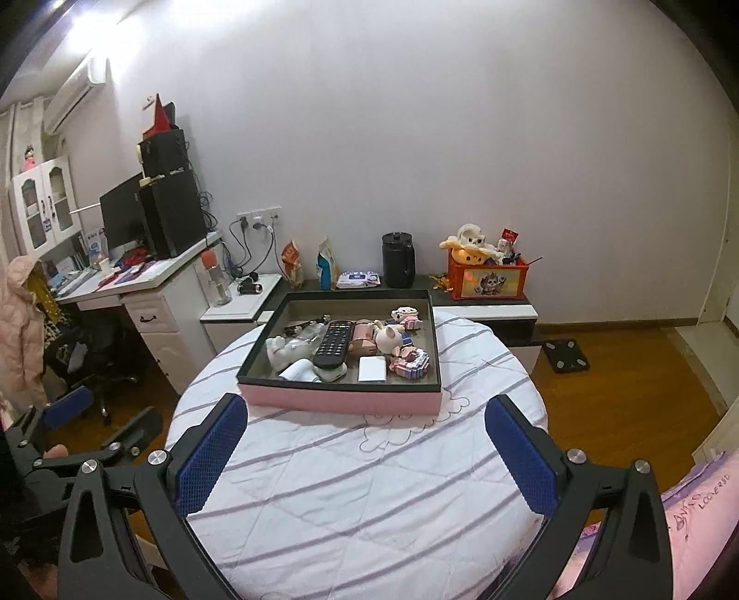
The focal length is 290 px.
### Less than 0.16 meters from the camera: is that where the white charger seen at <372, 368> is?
No.

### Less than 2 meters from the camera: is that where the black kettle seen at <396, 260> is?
Yes.

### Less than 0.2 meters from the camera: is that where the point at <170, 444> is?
No.

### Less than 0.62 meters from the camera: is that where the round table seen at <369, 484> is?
Yes.

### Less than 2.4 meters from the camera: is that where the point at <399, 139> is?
Yes.

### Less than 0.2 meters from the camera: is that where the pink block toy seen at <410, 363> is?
No.

